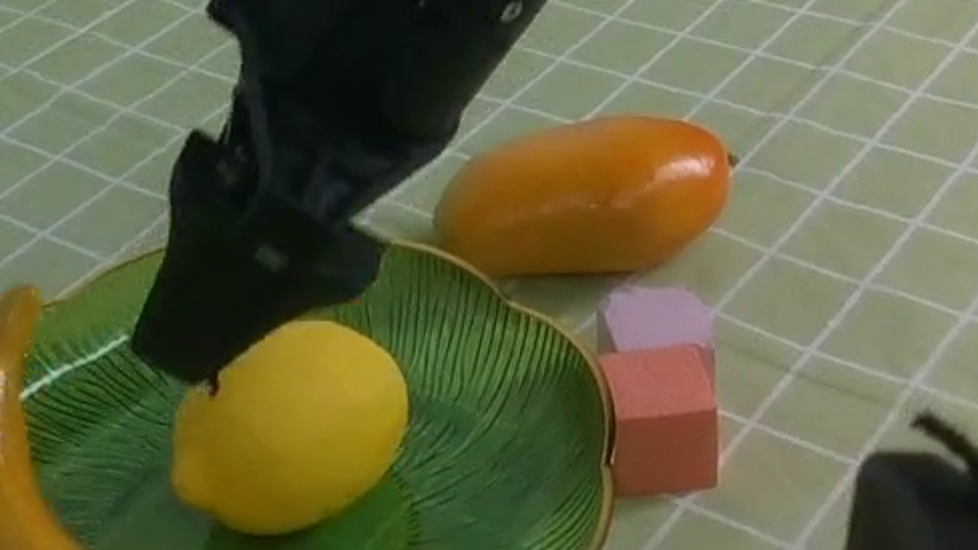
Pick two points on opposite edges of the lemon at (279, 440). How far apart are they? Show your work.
True size ≈ 7.9 cm
Opposite edges: (192, 505), (392, 357)
Apparent size = √((392 − 192)² + (505 − 357)²) = 249 px
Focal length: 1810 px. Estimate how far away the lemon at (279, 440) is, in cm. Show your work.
Distance from the camera = focal length × true size / apparent size = 1810 × 7.9 / 249 = 57.4 cm
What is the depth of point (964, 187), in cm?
70.7
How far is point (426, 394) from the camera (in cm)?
61.9
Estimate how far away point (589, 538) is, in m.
0.530
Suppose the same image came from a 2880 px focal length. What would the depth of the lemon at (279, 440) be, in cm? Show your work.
Distance from the camera = focal length × true size / apparent size = 2880 × 7.9 / 249 = 91.4 cm
